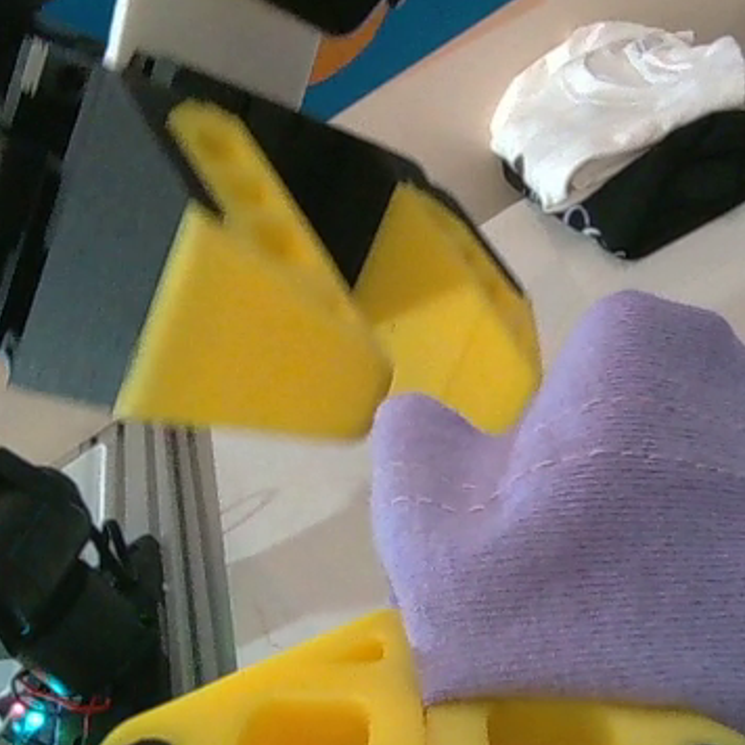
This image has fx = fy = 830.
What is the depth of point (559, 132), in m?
0.607
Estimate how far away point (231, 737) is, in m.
0.065
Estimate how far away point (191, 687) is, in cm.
45.3
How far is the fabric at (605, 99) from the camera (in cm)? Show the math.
True size ≈ 17.3 cm
Opposite edges: (504, 158), (702, 44)
Size in pixels = √((702 - 504)² + (158 - 44)²) = 228 px
Depth = focal length · true size / size in pixels = 830 · 17.3 / 228 = 63.0 cm
